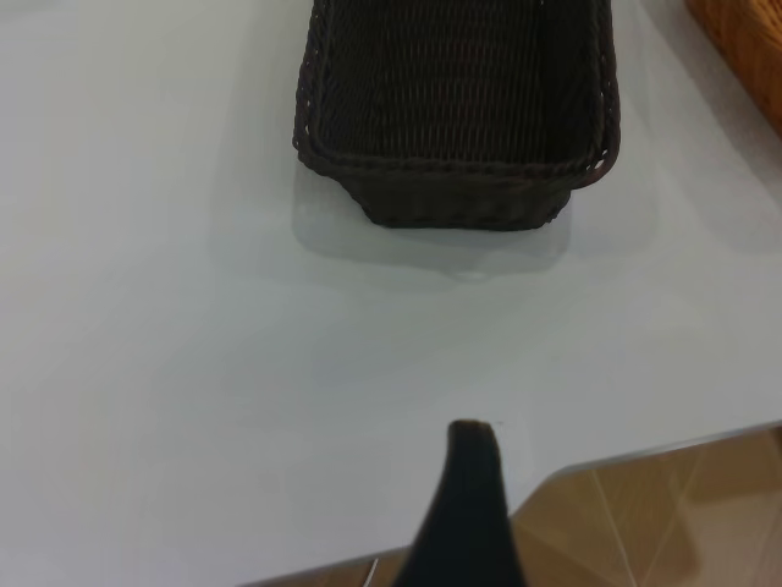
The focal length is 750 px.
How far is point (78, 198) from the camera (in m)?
0.562
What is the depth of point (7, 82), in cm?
60.9
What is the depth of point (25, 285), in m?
0.529
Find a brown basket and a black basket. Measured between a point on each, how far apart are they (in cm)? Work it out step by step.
Brown basket: at (745, 49), depth ≈ 57.3 cm
Black basket: at (458, 111), depth ≈ 59.4 cm
Difference across the image ≈ 22.0 cm
Depth difference = 59.4 - 57.3 = 2.1 cm
Total distance = √(difference across the image² + depth difference²) = √(22.0² + 2.1²) = 22.1 cm
